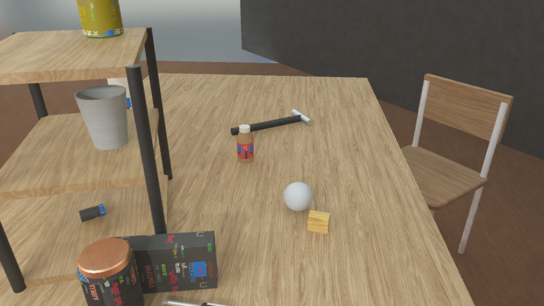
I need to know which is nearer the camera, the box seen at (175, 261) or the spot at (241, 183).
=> box seen at (175, 261)
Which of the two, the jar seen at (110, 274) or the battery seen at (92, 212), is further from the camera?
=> battery
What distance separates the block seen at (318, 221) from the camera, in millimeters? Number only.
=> 808
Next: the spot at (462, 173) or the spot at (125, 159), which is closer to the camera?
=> spot at (125, 159)
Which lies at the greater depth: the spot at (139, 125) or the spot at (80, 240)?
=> spot at (80, 240)
